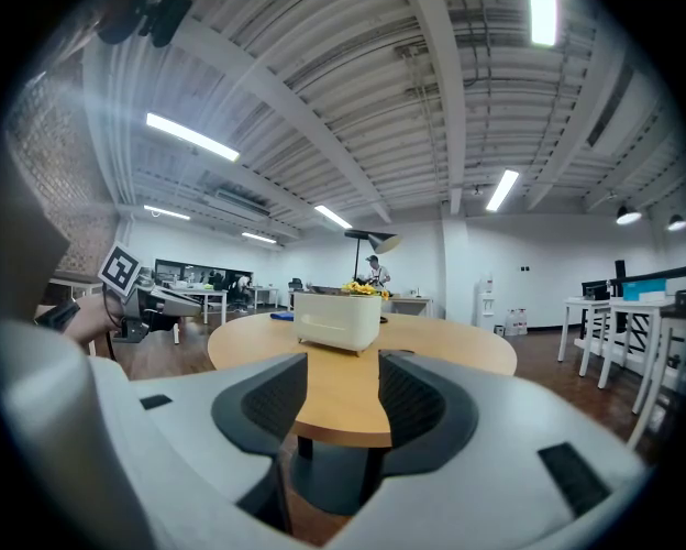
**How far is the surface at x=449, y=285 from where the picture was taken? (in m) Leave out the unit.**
3.29

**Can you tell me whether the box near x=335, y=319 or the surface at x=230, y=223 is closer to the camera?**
box near x=335, y=319

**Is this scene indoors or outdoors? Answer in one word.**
Indoors

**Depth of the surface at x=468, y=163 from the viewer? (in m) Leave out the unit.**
2.14

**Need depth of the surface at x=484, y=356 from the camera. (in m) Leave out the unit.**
0.28

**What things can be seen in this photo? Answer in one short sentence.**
There is a cream-coloured container with something yellow behind it on a table, a dark lamp, white desks, ceiling lights, a person in a cap and a gripper.

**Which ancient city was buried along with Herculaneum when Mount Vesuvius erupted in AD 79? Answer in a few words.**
Pompeii, in Italy

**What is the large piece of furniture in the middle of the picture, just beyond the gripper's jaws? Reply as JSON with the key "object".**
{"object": "round wooden table"}

